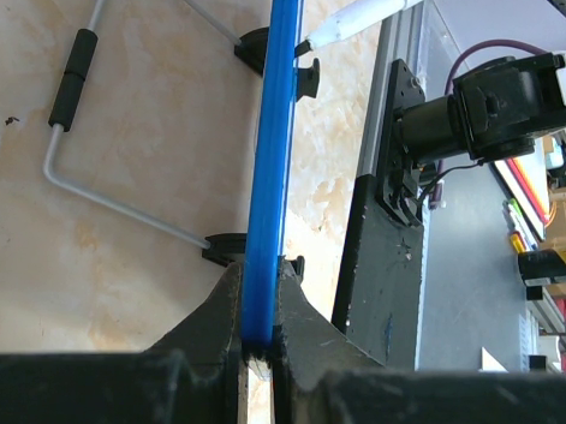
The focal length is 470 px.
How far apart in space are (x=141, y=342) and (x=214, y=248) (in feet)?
0.226

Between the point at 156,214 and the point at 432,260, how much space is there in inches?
14.47

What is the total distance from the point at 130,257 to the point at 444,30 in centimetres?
64.8

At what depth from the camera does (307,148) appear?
0.381 meters

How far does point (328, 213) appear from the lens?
0.392 metres

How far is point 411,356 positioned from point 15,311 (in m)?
0.364

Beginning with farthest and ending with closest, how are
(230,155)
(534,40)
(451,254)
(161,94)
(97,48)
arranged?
(534,40) → (451,254) → (230,155) → (161,94) → (97,48)

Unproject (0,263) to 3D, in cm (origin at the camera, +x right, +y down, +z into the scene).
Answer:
(-11.5, 2.1, 18.3)

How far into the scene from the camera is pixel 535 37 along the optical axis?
72.9 centimetres

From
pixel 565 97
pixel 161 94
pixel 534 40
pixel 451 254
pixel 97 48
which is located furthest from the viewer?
pixel 534 40

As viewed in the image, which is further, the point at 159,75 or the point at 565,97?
the point at 565,97

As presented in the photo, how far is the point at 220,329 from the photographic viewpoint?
0.093 m

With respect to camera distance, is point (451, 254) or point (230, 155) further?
point (451, 254)

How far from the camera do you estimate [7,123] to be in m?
0.194

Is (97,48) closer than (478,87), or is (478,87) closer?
(97,48)

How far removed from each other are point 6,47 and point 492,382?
9.03 inches

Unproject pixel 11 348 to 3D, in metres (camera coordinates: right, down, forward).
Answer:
(-0.109, 0.055, 0.180)

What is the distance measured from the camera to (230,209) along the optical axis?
0.962 ft

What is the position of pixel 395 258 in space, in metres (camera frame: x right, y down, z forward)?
(0.108, 0.045, 0.459)

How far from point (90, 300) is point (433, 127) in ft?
1.215

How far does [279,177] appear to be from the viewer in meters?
0.089

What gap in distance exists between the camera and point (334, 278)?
0.382m

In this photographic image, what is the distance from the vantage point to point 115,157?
0.766ft
